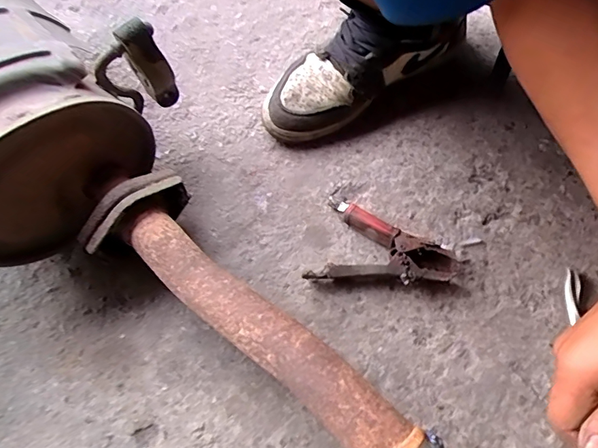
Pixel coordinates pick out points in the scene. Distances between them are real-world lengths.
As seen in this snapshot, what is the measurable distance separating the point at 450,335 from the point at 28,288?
408 millimetres

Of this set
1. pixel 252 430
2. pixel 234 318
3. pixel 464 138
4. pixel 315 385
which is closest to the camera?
pixel 315 385

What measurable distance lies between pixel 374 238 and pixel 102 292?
0.889 ft

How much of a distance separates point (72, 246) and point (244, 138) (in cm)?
21.4

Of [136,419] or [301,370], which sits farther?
[136,419]

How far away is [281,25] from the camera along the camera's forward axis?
22.41 inches

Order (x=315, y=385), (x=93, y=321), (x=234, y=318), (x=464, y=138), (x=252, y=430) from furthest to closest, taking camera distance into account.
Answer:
(x=464, y=138)
(x=93, y=321)
(x=252, y=430)
(x=234, y=318)
(x=315, y=385)

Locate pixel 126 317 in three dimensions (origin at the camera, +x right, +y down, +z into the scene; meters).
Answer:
(-0.165, 0.089, 0.418)

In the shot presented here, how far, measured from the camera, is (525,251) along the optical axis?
1.384 ft

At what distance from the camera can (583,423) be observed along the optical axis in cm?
26.3

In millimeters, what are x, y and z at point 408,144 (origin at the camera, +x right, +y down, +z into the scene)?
(121, -87, 483)

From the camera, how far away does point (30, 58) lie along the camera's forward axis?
34.8 centimetres

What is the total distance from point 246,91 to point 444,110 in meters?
0.235

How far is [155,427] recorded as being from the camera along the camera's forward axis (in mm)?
376

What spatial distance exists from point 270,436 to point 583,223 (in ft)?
1.166

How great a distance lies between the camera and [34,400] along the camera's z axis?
389mm

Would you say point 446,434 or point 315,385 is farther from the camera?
point 446,434

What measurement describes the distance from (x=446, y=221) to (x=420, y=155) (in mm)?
83

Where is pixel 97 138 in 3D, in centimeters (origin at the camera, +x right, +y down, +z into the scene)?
(-17.7, -7.5, 38.5)

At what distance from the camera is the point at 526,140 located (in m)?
0.479

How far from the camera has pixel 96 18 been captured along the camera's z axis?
0.582 metres

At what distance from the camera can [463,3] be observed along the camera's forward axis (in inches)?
10.62

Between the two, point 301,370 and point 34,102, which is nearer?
point 301,370
